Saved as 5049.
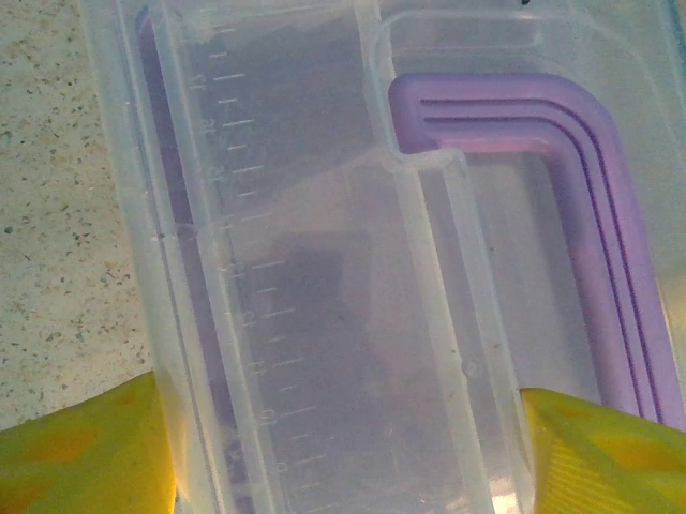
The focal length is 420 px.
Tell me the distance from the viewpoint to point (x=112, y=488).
2.7 inches
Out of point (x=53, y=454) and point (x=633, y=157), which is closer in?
point (x=53, y=454)
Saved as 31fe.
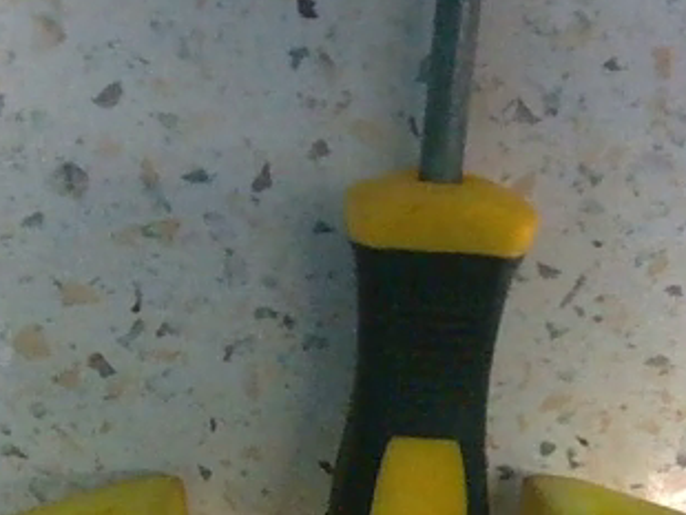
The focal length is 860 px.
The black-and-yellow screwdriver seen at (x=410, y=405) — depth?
3.2 inches
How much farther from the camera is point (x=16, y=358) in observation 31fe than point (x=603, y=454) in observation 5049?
0.9 inches
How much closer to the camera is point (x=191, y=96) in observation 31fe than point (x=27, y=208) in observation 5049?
4.2 inches
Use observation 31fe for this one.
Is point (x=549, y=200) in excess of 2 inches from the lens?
yep
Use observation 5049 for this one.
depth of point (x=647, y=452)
2.8 inches
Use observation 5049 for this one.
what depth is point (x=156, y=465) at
3.3 inches
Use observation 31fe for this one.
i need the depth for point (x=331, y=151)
3.2 inches
